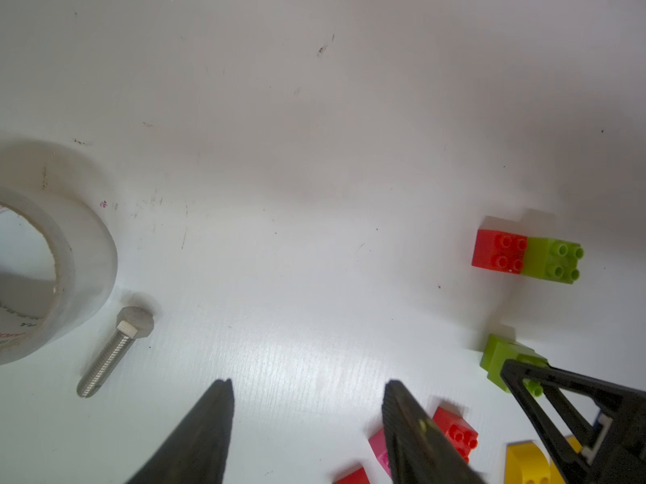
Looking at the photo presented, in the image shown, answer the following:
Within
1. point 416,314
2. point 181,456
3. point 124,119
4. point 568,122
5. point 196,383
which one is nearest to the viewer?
point 181,456

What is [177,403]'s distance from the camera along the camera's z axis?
20.5cm

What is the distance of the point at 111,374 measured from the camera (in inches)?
7.59

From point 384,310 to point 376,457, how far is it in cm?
11.4

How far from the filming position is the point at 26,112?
0.555 ft

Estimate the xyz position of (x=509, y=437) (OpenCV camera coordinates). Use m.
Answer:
(0.185, 0.183, 0.280)

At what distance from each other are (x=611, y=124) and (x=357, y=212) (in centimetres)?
27.0

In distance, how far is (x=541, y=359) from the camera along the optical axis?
0.775 feet

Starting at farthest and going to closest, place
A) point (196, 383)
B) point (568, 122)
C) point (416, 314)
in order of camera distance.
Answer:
point (568, 122), point (416, 314), point (196, 383)

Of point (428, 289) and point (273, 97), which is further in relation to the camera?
point (428, 289)

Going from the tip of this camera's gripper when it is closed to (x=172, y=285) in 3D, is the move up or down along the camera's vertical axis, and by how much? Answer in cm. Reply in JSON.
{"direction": "up", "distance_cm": 2.0}

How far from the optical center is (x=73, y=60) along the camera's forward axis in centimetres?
17.3

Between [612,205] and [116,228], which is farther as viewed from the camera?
[612,205]

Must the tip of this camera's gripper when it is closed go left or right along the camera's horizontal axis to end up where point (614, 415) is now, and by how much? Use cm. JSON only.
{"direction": "right", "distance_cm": 16.1}

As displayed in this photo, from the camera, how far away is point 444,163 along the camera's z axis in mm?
241

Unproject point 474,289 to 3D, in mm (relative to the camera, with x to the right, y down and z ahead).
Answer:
(139, 41, 258)

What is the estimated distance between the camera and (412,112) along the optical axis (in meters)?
0.231

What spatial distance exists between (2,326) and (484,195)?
373 mm

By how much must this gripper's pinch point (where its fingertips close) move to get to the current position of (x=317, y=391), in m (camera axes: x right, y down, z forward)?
(0.000, 0.069, 0.135)

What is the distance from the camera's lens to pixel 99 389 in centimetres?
19.1

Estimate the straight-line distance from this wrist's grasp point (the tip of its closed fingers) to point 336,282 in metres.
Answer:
0.134

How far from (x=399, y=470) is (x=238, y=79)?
229 mm

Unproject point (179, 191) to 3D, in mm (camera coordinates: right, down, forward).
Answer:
(-106, -35, 194)

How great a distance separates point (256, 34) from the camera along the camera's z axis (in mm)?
199

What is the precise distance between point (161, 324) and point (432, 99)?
0.278m

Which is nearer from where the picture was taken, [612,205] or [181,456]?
[181,456]

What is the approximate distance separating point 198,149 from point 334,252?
0.420ft
